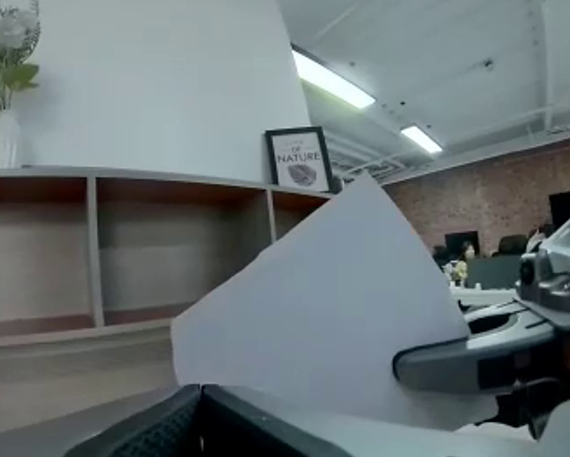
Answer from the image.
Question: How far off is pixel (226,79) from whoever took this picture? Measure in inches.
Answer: 26.9 in.

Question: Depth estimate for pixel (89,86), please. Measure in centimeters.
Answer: 41.8 cm.

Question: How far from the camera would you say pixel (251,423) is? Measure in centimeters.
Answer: 6.6 cm.

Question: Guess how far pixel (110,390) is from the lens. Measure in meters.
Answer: 0.351 m.

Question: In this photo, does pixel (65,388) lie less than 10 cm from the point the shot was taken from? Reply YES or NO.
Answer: NO.

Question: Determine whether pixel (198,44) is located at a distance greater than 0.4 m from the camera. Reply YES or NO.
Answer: YES.

